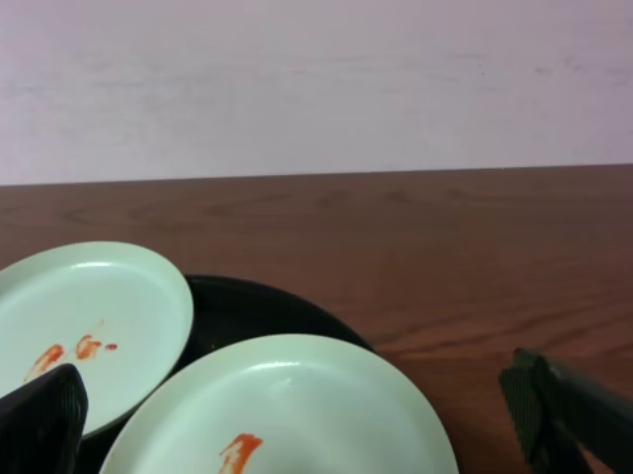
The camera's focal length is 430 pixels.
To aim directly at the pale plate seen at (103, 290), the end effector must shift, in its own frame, down.
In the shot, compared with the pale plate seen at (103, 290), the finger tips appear lower.
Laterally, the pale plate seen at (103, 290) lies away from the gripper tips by 15.1cm left.
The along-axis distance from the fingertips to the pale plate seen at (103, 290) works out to 23.3cm.
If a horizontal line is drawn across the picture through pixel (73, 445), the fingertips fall above it.
